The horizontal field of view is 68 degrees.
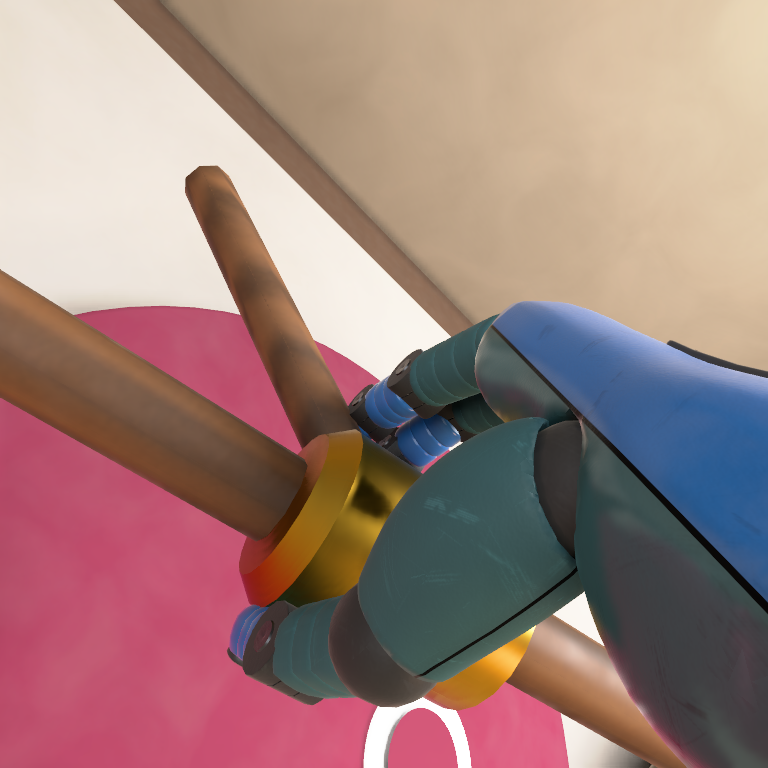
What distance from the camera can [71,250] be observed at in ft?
1.418

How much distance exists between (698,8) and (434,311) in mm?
1186

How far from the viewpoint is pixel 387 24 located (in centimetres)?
172.4

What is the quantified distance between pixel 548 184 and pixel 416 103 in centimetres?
51.6

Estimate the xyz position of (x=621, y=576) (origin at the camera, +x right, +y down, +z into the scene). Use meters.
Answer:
(0.028, 0.023, 0.066)

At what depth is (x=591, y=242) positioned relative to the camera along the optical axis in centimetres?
202.8

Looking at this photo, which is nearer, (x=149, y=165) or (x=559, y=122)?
(x=149, y=165)

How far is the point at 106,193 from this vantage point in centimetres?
47.8

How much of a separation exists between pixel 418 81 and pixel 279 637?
1976 millimetres

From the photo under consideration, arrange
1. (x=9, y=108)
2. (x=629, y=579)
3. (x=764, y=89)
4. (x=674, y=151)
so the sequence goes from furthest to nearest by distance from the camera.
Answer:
1. (x=674, y=151)
2. (x=764, y=89)
3. (x=9, y=108)
4. (x=629, y=579)

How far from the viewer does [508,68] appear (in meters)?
1.727

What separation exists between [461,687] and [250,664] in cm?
6.1

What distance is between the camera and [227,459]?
144 millimetres

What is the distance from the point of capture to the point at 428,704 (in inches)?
16.85

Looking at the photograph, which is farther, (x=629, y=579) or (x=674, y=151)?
(x=674, y=151)

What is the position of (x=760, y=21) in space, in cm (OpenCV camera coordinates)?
(100.4, -96.7, 151.7)

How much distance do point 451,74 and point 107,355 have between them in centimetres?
191.7

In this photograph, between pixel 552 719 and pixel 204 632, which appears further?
pixel 552 719

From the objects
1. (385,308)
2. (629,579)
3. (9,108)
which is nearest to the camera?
(629,579)

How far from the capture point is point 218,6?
70.86 inches

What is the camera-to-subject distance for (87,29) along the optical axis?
0.545 meters

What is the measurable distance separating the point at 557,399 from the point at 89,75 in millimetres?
595

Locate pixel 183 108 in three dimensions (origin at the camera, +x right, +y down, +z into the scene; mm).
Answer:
(-209, -287, 593)
